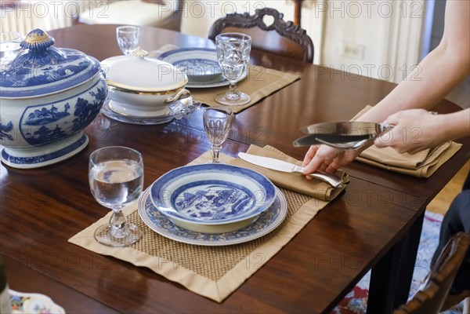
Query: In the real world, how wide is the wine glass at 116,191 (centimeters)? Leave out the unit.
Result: 8.3
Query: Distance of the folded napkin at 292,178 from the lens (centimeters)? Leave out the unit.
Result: 185.6
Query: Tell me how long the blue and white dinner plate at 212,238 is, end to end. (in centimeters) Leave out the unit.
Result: 23.7
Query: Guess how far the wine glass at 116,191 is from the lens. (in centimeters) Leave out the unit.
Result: 161.5
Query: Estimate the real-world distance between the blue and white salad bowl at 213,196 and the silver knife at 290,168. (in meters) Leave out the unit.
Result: 0.184
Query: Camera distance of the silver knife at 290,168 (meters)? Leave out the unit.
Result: 1.881
